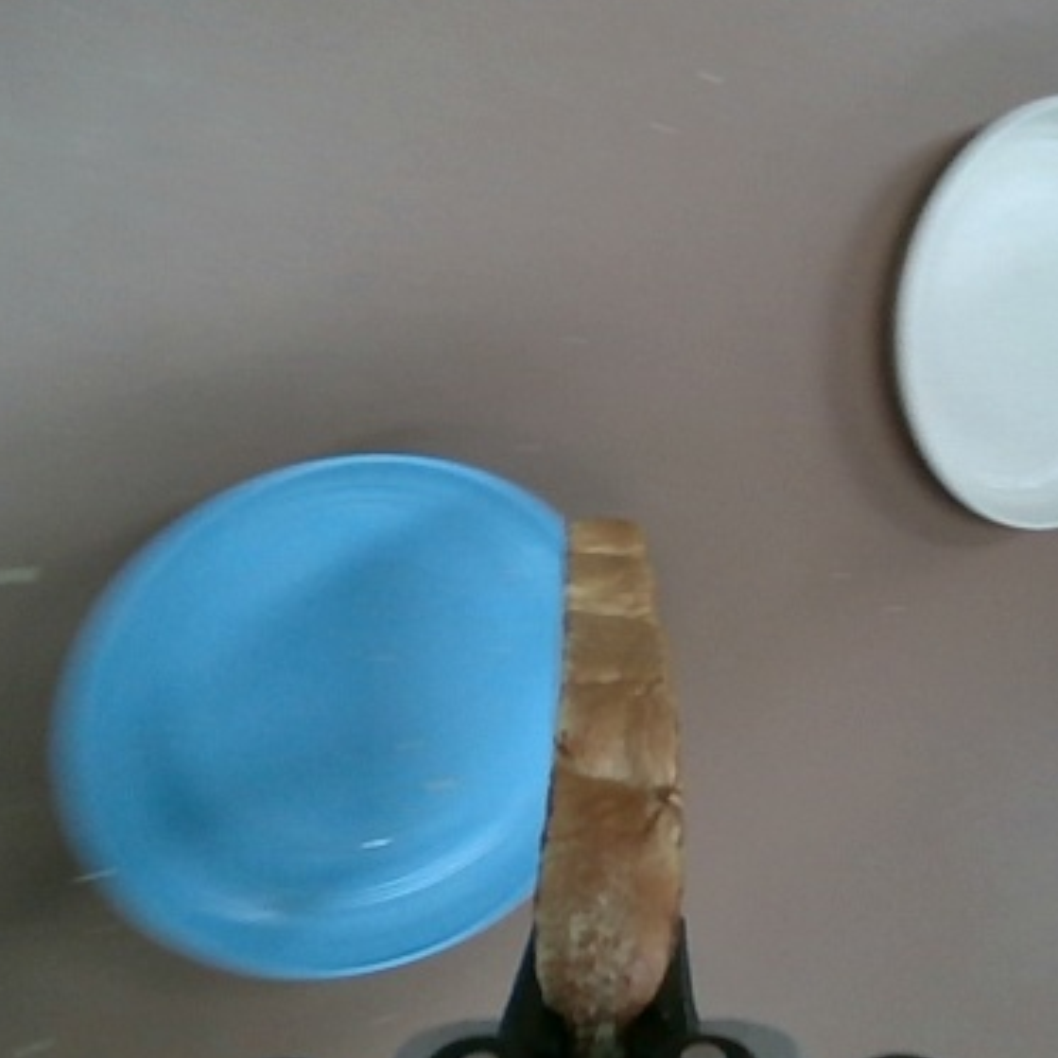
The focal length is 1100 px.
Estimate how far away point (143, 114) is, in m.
0.341
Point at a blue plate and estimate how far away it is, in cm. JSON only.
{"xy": [307, 696], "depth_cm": 40.1}
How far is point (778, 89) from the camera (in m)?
0.443
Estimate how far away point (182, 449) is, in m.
0.368
